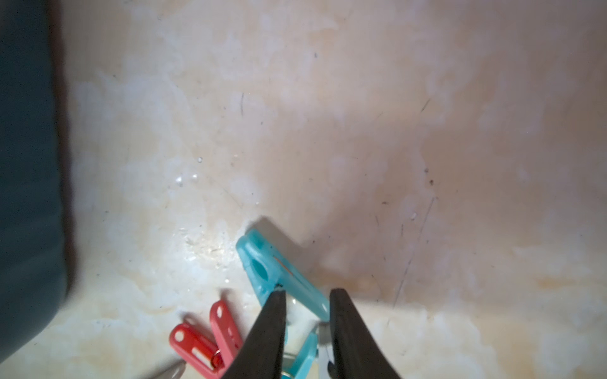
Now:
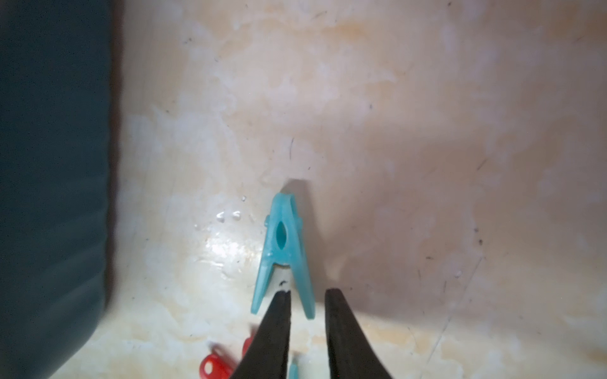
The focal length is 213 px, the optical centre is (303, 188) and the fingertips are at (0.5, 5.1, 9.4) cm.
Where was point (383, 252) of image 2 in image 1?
[341, 201]
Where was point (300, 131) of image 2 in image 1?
[249, 86]
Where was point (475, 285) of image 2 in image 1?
[430, 225]
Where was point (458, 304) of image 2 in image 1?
[416, 246]
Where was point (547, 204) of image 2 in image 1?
[490, 140]
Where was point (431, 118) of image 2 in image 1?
[374, 62]
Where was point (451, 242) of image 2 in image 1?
[404, 185]
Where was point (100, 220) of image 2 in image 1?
[50, 191]
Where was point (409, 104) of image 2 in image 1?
[352, 50]
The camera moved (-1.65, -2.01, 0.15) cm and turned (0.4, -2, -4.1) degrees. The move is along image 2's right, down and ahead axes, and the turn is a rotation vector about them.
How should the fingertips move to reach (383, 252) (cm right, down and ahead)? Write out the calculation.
Match in image 1: (341, 201)
Lens distortion: small
Corrected for the turn = (341, 201) rotated by (-0.4, 2, 4.1) degrees = (348, 206)
Shift in y = 206 - 252 = -46 px
Pixels from centre = 206 - 188 = 18 px
Depth = (focal length × move down - pixels from centre × move ahead) / shift = (213 × (-2.01) - 18 × 0.15) / (-46) = (-428.13 - 2.7) / (-46) = -430.83 / (-46) = 9.4 cm
Right of the camera ≈ 3.5 cm
Down from the camera ≈ 2.6 cm
Offset = (right, down, depth) - fingertips = (3.5, 2.6, 9.4) - (0.5, 5.1, 9.4) = (3.0, -2.5, 0.0) cm
Would the fingertips close on that exact spot? no
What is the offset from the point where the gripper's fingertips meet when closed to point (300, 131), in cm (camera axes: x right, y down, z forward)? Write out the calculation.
Match in image 1: (249, 86)
Lens distortion: small
Corrected for the turn = (249, 86) rotated by (-0.4, 2, 4.1) degrees = (264, 85)
Shift in y = 85 - 131 = -46 px
Pixels from centre = 85 - 188 = -103 px
Depth = (focal length × move down - pixels from centre × move ahead) / shift = (213 × (-2.01) - (-103) × 0.15) / (-46) = (-428.13 - (-15.45)) / (-46) = -412.68 / (-46) = 9.0 cm
Right of the camera ≈ -0.1 cm
Down from the camera ≈ -2.2 cm
Offset = (right, down, depth) - fingertips = (-0.1, -2.2, 9.0) - (0.5, 5.1, 9.4) = (-0.6, -7.3, -0.4) cm
Would the fingertips close on that exact spot? no
